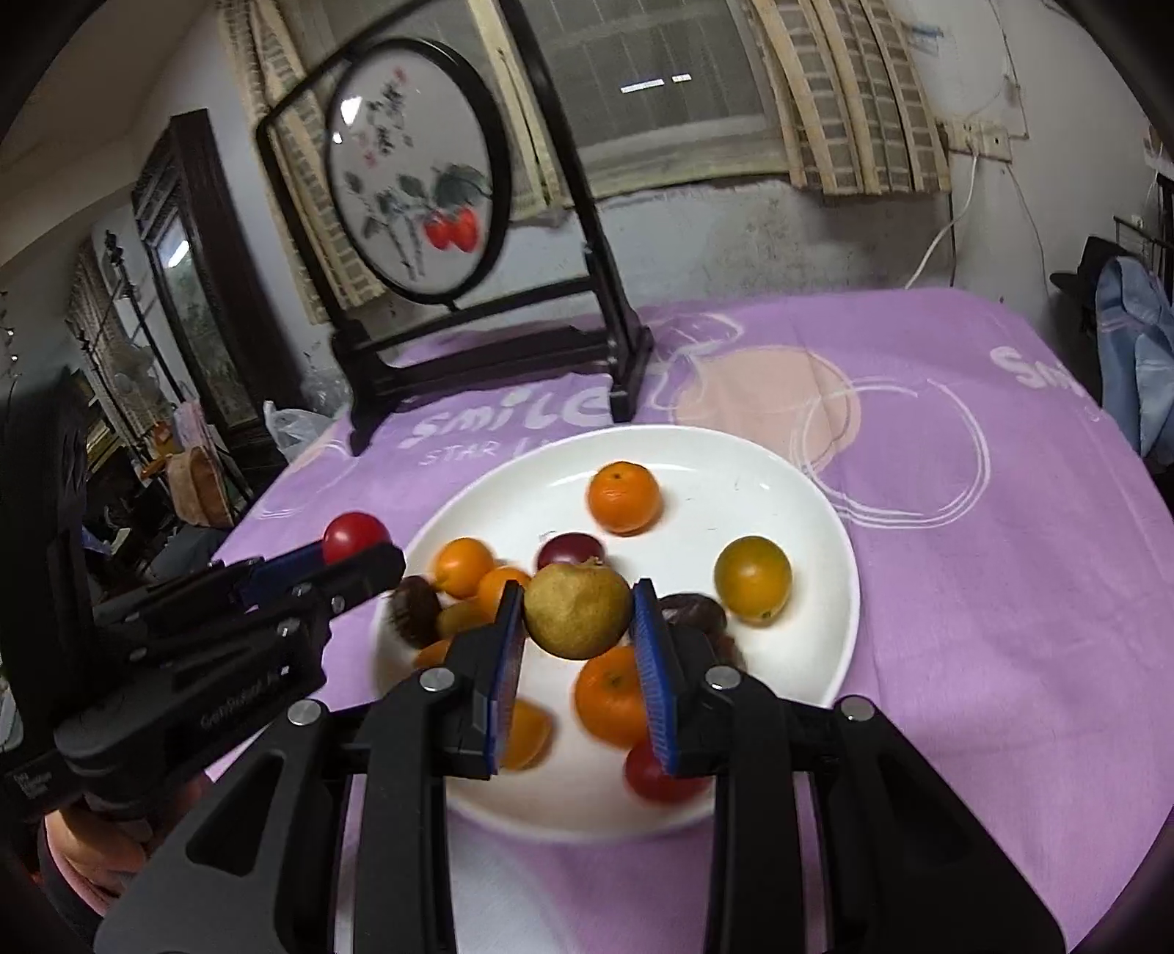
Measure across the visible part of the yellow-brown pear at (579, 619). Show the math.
Real size ≈ 2.5 cm
Opposite edges: (575, 563), (583, 660)
Size in the image = sqrt((583 - 575)^2 + (660 - 563)^2) = 97 px
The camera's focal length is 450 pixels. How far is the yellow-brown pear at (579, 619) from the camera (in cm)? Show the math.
Depth = focal length * real size / size in the image = 450 * 2.5 / 97 = 11.6 cm
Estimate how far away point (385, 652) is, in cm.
21.8
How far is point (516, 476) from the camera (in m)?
0.315
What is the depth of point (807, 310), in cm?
40.6
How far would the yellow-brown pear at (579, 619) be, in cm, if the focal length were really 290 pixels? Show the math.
Depth = focal length * real size / size in the image = 290 * 2.5 / 97 = 7.5 cm
